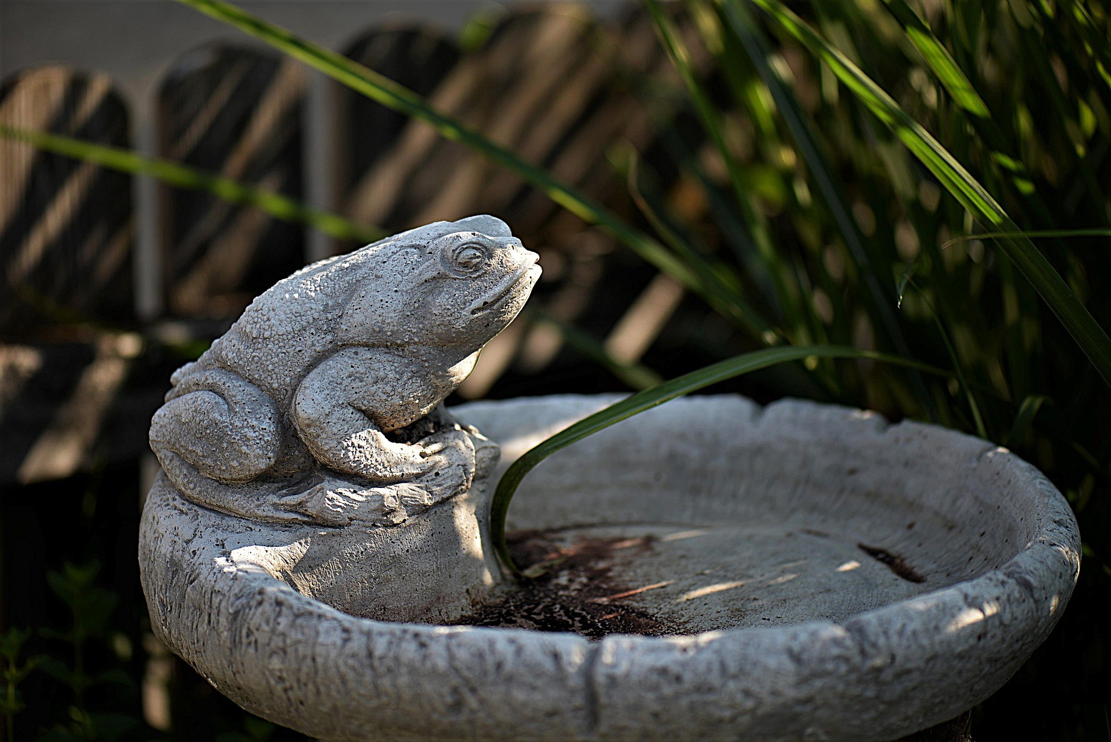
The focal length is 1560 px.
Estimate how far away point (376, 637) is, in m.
0.52
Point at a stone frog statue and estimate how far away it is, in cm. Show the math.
Position in the image: (347, 382)
Edge pixels: (183, 495), (533, 252)
Apparent size = sqrt((533 - 183)^2 + (495 - 252)^2) = 426 px
True size: about 17.0 cm
Distance = focal length * true size / apparent size = 1560 * 17.0 / 426 = 62.3 cm
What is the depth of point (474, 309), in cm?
61.8
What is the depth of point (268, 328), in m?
0.62
